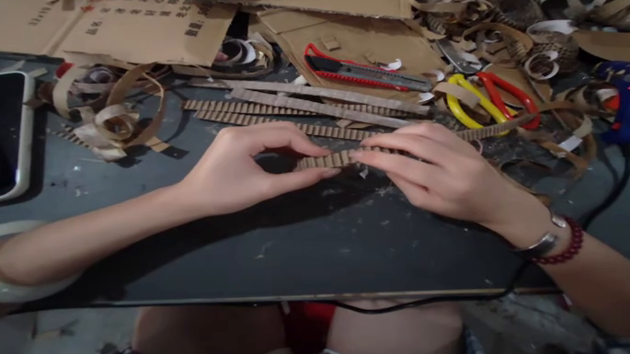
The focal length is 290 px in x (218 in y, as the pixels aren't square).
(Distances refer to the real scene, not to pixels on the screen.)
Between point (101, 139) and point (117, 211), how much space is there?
0.091 meters

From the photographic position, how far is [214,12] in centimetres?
29.1

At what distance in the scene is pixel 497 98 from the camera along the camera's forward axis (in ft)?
0.992

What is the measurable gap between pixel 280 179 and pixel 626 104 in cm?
37.4

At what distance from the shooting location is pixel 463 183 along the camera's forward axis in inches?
7.05

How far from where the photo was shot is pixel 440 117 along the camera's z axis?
0.309 metres

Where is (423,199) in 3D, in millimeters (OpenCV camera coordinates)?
(78, 20, 213)

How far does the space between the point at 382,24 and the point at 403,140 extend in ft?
0.819

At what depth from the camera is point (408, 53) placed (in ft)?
1.028

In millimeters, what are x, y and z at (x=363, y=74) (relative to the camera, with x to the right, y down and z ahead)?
(51, -145, 289)

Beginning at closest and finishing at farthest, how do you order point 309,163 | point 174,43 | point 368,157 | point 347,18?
point 368,157, point 309,163, point 174,43, point 347,18

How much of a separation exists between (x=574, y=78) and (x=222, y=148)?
437 millimetres

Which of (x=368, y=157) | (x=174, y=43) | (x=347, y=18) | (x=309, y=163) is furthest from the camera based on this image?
(x=347, y=18)

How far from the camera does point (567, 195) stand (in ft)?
0.969

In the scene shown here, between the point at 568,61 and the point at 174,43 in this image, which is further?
the point at 568,61

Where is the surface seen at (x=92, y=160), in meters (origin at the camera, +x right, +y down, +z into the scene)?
(-0.198, -0.022, 0.271)

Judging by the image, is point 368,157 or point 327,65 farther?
point 327,65

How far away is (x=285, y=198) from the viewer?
0.274 meters

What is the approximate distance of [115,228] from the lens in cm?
20.4

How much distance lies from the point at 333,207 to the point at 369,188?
0.040 m

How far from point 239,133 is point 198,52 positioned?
0.162m

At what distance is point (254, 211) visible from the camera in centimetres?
26.8

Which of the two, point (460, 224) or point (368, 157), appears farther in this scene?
point (460, 224)
